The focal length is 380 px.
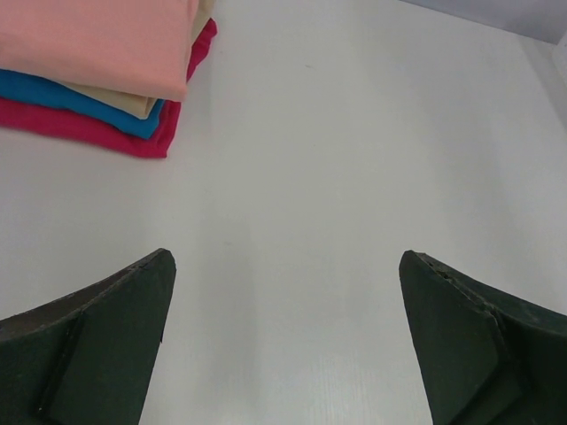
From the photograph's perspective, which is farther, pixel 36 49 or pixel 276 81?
pixel 276 81

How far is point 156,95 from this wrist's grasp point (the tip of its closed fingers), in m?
0.200

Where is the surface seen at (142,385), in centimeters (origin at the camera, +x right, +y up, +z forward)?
(-4.3, -5.3, 11.8)

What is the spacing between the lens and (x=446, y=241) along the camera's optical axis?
1.376ft

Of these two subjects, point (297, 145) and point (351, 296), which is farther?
point (297, 145)

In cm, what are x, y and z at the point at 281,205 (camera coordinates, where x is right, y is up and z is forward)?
(-0.2, 0.7, 37.8)

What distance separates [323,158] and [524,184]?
29.4 cm

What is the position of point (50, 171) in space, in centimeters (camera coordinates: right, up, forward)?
(-19.5, 3.5, 32.8)

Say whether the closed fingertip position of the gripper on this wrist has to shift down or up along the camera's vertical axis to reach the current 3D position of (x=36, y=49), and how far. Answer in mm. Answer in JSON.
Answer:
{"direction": "up", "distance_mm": 125}

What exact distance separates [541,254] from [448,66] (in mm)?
294

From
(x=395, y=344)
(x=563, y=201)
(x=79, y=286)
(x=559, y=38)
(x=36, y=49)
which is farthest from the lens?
(x=559, y=38)

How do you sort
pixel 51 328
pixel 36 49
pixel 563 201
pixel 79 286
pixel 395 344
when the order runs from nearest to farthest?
pixel 51 328 → pixel 36 49 → pixel 79 286 → pixel 395 344 → pixel 563 201

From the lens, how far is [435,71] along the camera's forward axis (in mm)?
539

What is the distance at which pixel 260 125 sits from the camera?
1.344 ft

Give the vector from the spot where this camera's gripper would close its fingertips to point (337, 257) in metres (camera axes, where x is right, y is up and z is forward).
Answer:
(0.049, -0.025, 0.223)

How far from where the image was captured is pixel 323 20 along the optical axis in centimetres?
51.1

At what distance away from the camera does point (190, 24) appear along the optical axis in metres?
0.326

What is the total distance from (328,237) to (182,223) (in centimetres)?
13.9

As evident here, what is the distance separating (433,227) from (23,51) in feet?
1.297

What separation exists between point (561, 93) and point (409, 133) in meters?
0.355

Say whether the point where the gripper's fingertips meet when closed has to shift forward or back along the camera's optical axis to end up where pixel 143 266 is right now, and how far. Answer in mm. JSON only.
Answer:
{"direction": "back", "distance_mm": 25}

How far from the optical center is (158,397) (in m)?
0.283

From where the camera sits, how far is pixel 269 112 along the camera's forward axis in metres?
0.421

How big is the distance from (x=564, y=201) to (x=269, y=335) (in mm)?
457

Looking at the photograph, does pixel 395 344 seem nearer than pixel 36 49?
No

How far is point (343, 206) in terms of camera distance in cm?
39.8

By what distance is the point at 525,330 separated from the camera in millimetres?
70
